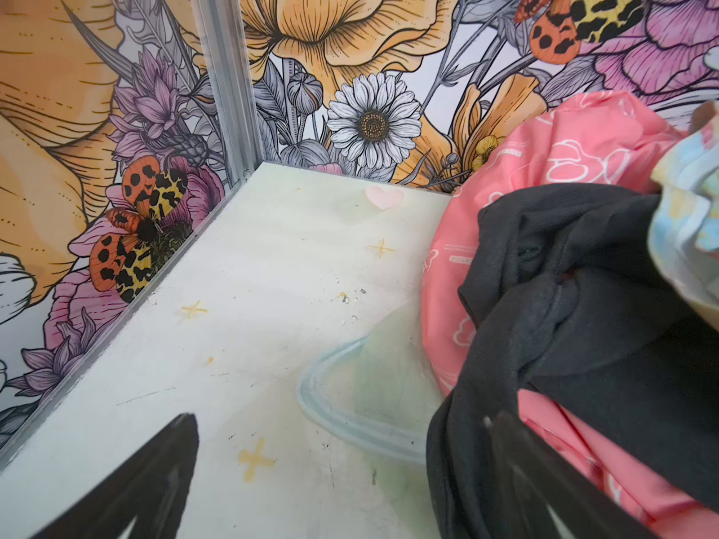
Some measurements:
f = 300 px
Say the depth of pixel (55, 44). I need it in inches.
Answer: roughly 8.1 inches
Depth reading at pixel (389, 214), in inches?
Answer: roughly 14.9 inches
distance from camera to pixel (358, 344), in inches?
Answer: roughly 10.3 inches
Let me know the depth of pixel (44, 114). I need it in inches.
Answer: roughly 8.2 inches
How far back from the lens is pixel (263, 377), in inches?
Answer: roughly 9.3 inches
